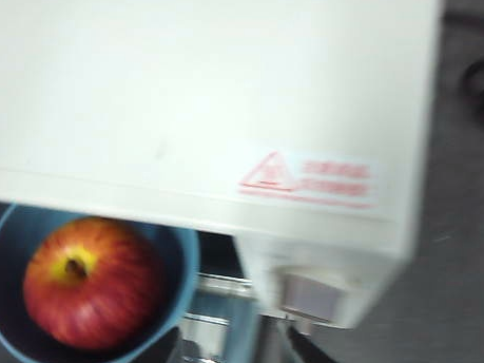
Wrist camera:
- Is the apple neither right of the centre nor in the exact middle of the photo?
= yes
- Suppose I mirror this picture across its vertical axis. Would the apple then appear on the right or left?
= right
